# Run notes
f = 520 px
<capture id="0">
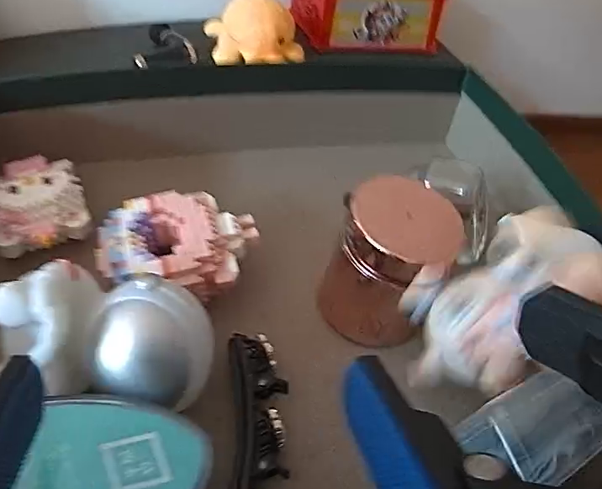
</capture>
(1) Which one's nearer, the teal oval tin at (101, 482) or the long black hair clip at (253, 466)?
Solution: the teal oval tin
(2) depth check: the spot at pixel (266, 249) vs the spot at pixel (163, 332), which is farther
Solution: the spot at pixel (266, 249)
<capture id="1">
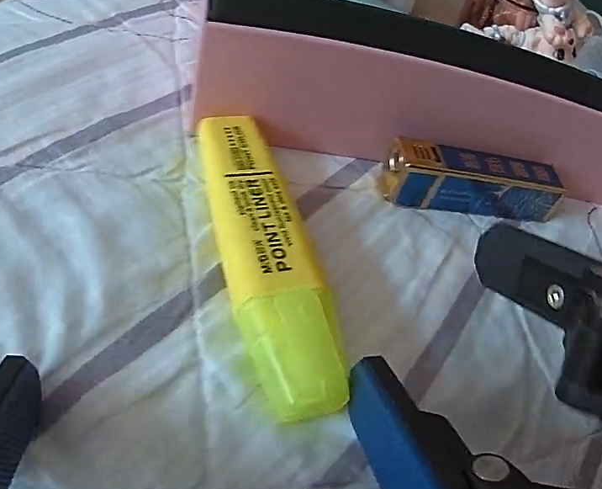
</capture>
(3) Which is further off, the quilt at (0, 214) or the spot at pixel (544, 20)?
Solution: the spot at pixel (544, 20)
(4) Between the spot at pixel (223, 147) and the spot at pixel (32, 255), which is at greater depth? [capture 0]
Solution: the spot at pixel (223, 147)
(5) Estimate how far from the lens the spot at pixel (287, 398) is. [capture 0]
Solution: approximately 19 cm
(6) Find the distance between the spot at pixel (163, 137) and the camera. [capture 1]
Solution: approximately 17 cm
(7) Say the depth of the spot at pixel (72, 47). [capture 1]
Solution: approximately 19 cm
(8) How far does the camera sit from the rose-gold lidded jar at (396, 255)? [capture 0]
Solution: approximately 17 cm
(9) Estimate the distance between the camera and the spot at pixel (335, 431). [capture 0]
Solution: approximately 18 cm
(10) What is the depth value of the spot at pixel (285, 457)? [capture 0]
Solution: approximately 17 cm
